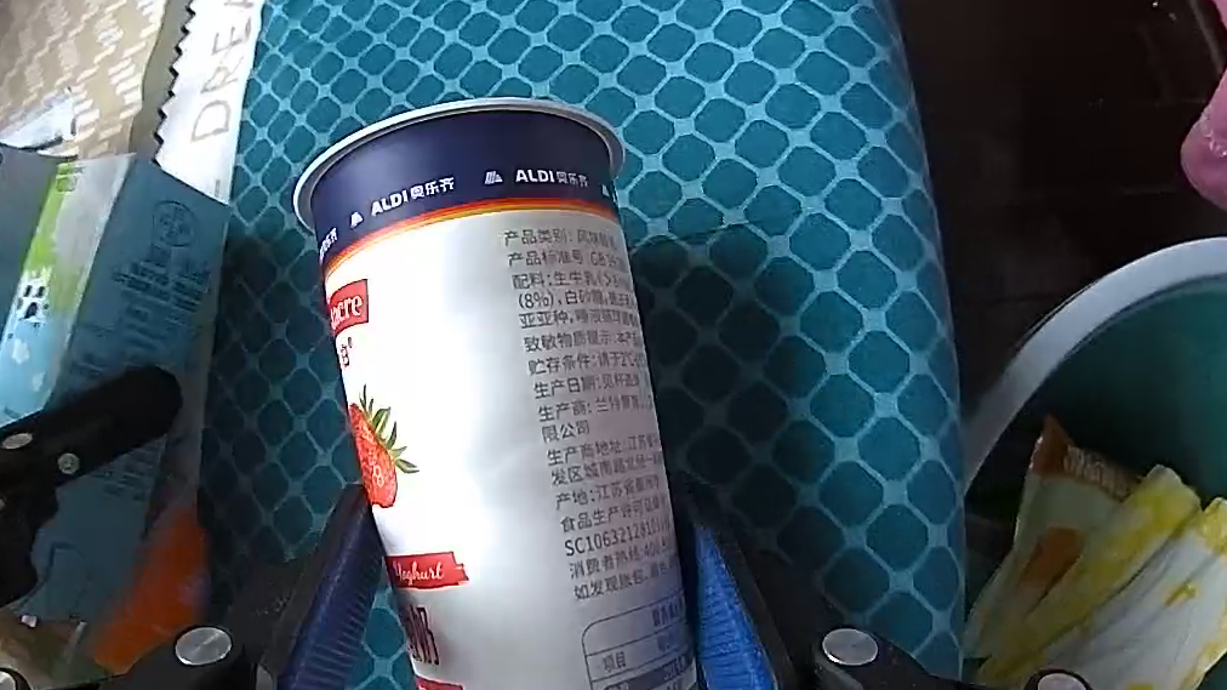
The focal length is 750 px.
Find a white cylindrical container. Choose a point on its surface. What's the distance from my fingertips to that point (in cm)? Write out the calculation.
Where the fingertips would meet: pixel (535, 527), depth ≈ 12.9 cm
White cylindrical container: pixel (469, 235), depth ≈ 10.6 cm
Ahead = object depth - fingertip depth = 10.6 - 12.9 = -2.3 cm
Right of the fingertips ≈ -1.0 cm
Down from the fingertips ≈ -4.9 cm
Total distance = √(ahead² + right² + down²) = √((-2.3)² + (-1.0)² + (-4.9)²) = 5.5 cm
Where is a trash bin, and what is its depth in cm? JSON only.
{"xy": [1123, 366], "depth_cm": 19.3}
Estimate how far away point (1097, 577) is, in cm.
23.4
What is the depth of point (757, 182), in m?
0.15
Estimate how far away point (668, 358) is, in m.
0.15
